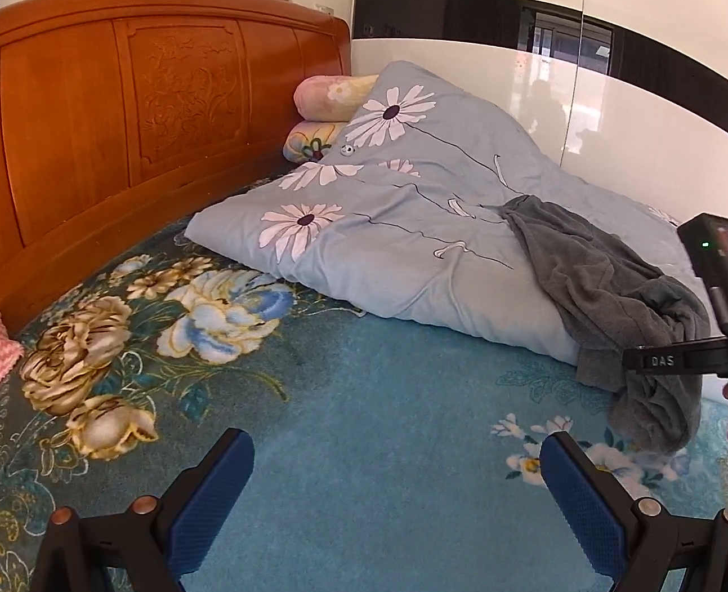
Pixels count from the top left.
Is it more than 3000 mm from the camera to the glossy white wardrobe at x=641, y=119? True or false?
false
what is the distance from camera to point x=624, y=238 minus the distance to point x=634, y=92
-370 mm
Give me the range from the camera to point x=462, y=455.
269 mm
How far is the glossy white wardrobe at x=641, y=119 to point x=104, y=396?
1989 mm
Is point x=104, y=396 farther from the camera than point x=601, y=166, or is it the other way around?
point x=601, y=166
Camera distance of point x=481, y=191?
728 mm
